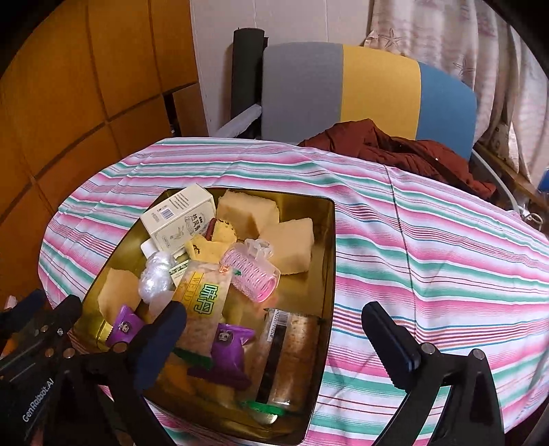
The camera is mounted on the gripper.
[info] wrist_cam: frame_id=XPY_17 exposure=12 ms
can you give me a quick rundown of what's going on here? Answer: it's a bedroom, with a tray of mixed items sitting on a bed with a pink, green and white striped sheet. the tray holds a white box, beige blocks, purple packets and some clear packaging, and black gripper fingers reach in from the bottom corners. behind it there's a grey, yellow and blue headboard, brown cupboards and a pale curtain.
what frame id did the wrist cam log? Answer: the wrist cam logged frame id XPY_17.
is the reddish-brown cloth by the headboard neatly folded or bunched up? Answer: bunched up
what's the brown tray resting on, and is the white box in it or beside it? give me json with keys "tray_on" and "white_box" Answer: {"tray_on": "striped bed sheet", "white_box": "in the tray"}
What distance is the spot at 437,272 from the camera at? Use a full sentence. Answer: From the look of it, the spot at 437,272 is 23.1 centimetres from the camera.
